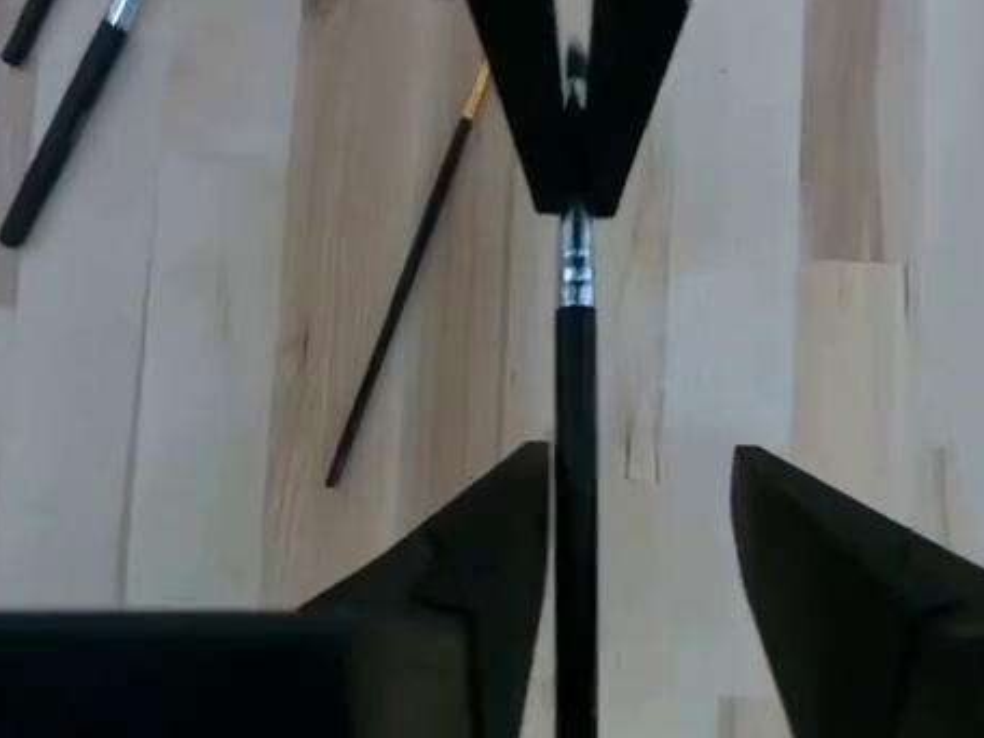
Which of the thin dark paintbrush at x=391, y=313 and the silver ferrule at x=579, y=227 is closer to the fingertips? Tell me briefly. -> It's the silver ferrule.
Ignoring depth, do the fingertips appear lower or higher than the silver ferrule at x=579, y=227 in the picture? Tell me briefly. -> In the picture, the fingertips appear lower than the silver ferrule at x=579, y=227.
